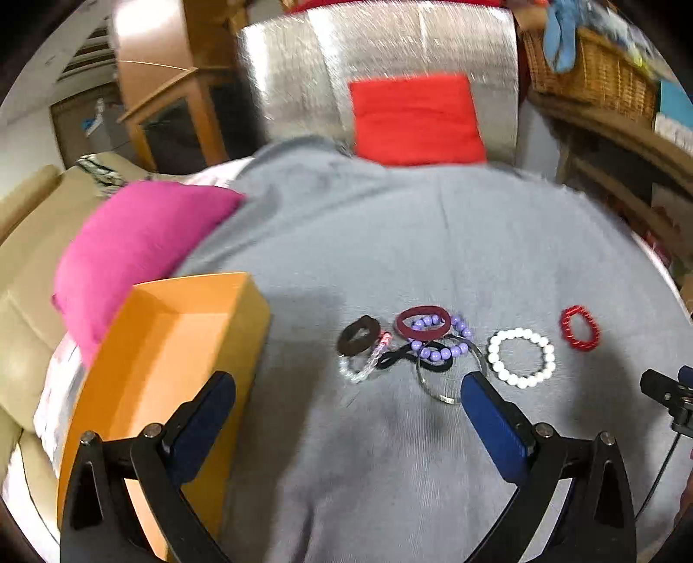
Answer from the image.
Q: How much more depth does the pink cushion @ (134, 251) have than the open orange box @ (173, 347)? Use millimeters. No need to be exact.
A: about 41 mm
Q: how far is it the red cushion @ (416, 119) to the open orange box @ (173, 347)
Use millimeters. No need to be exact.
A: about 816 mm
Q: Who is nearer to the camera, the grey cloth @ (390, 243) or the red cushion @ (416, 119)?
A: the grey cloth
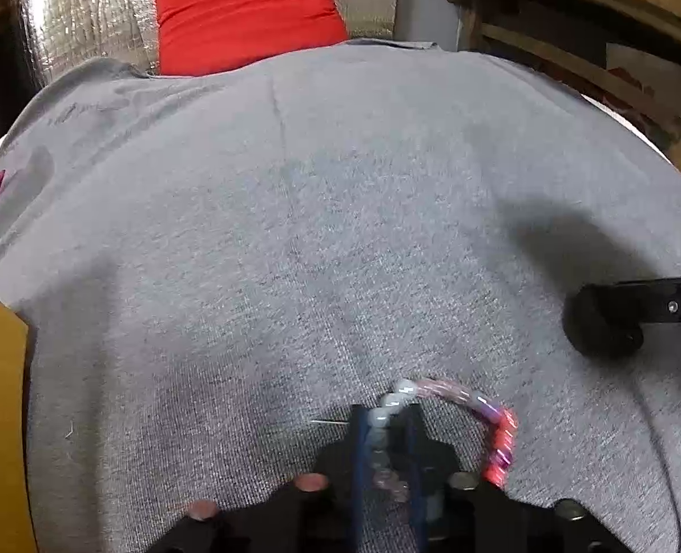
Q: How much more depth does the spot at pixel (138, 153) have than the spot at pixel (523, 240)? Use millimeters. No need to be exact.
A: about 118 mm
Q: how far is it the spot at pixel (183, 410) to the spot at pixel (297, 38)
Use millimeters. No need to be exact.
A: about 703 mm
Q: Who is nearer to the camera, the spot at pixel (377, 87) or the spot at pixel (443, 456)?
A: the spot at pixel (443, 456)
